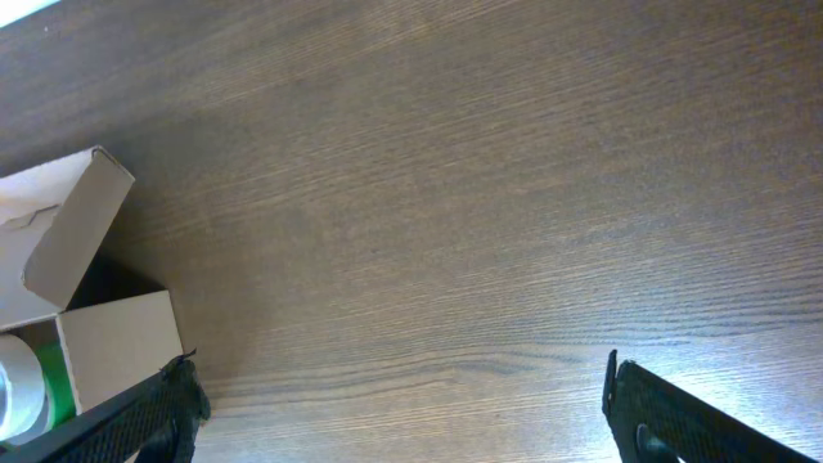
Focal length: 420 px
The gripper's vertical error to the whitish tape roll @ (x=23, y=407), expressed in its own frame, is 204 mm down.
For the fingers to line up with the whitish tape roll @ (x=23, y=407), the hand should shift 319 mm left.
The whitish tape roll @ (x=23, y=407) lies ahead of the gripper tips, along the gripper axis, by 177 mm.
